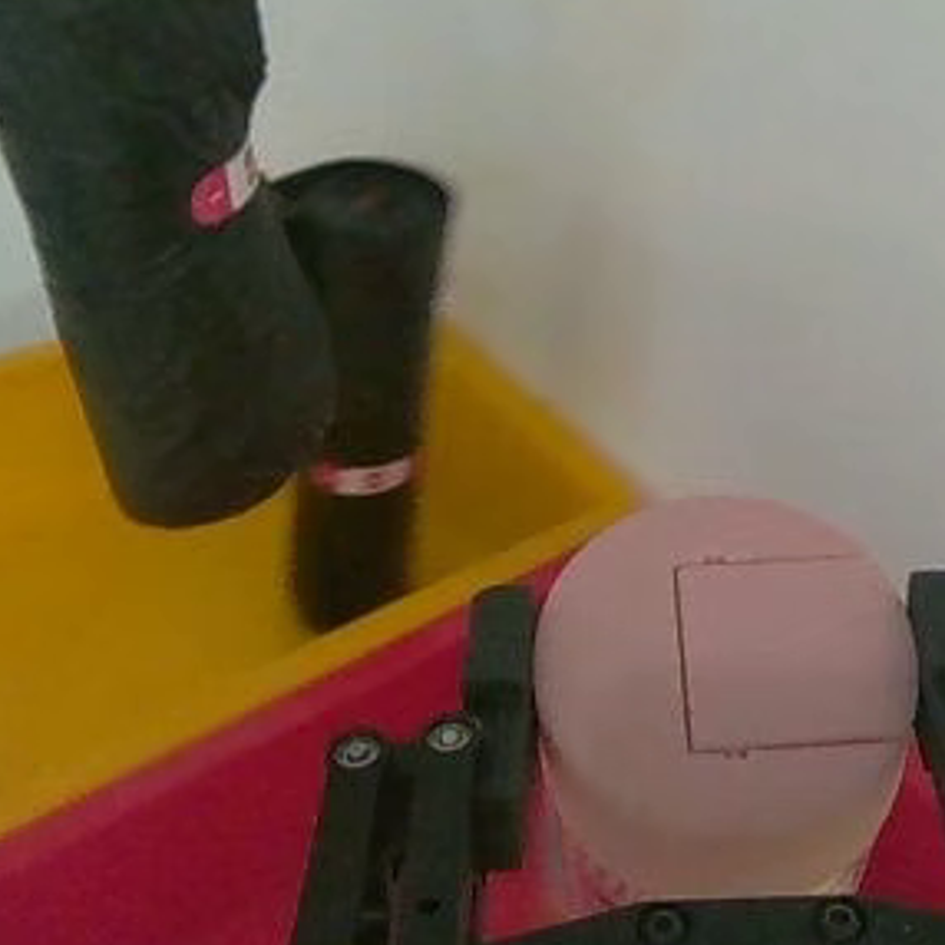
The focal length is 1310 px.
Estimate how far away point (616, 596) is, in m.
0.168
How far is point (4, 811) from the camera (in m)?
0.298
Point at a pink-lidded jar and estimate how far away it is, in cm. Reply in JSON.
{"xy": [721, 645], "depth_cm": 16.3}
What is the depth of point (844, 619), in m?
0.166
